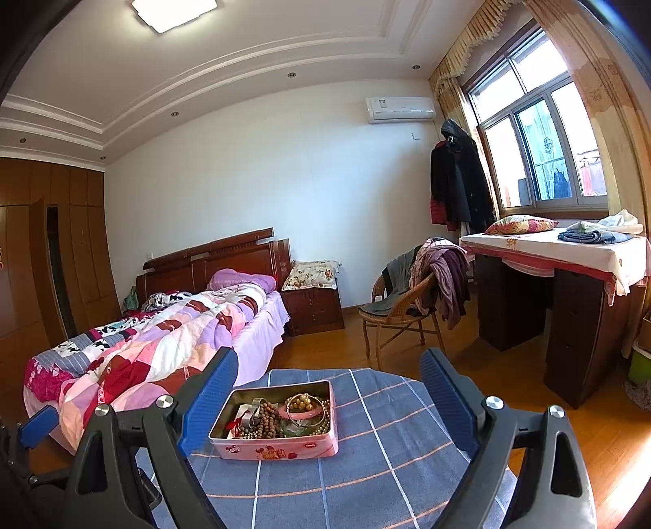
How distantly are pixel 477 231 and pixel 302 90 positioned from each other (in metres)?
2.456

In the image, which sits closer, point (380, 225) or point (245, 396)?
point (245, 396)

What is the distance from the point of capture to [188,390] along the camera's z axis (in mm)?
79

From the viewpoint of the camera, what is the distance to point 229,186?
248.1 cm

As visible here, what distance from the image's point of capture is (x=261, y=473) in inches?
10.71

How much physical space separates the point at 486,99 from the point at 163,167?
3.884m

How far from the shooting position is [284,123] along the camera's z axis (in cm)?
238.2

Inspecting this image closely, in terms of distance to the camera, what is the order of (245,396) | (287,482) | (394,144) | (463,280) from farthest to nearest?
1. (394,144)
2. (463,280)
3. (245,396)
4. (287,482)

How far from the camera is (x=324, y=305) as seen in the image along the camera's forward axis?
2264 millimetres

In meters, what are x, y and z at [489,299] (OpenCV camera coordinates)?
(1.044, 0.122, 1.382)

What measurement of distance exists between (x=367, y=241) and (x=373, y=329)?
99.5 centimetres

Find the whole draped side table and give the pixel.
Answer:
(558,252)

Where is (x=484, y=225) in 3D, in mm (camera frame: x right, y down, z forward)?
(1364, -480, 1848)

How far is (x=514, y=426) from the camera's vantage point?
0.175ft

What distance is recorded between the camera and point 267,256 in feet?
7.778

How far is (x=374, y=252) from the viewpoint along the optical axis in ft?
8.413

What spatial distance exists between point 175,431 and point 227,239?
264.6cm

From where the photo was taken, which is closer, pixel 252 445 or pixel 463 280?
pixel 252 445
